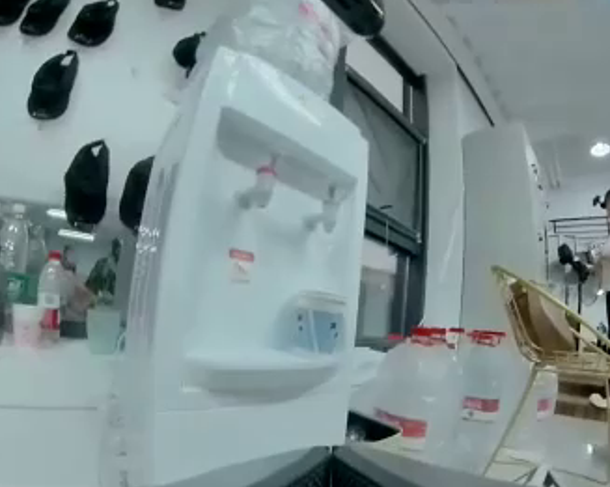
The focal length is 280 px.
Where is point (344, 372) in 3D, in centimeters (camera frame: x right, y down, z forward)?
(5.9, 19.6, 39.5)

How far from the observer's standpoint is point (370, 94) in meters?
1.62

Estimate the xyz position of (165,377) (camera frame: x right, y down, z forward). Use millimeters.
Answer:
(-141, 126, 240)

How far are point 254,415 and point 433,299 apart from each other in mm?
1576

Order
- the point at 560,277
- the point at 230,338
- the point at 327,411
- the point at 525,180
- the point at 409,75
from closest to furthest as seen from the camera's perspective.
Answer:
the point at 230,338 < the point at 327,411 < the point at 525,180 < the point at 560,277 < the point at 409,75

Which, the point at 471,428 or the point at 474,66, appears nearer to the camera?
the point at 471,428

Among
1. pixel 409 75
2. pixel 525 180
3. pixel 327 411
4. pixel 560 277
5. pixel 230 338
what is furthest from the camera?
pixel 409 75

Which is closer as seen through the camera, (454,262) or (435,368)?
(435,368)

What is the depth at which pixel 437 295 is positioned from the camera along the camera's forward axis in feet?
5.23

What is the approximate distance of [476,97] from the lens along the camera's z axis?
2.35 m

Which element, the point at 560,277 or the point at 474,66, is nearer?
the point at 560,277

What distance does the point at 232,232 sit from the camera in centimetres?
34.8

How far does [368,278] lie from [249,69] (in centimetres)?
139.1

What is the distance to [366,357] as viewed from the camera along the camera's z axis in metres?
1.02

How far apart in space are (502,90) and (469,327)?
2.56 metres

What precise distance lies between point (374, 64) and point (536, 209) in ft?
4.76

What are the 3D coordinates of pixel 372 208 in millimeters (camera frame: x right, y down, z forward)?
(353, -195, 1487)

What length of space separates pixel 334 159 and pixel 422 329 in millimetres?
643

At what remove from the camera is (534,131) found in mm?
2490

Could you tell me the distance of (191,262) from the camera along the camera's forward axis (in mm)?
281

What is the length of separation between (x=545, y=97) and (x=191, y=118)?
3.53 m

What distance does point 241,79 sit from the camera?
34.7 cm

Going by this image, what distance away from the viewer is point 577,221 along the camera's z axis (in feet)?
18.30
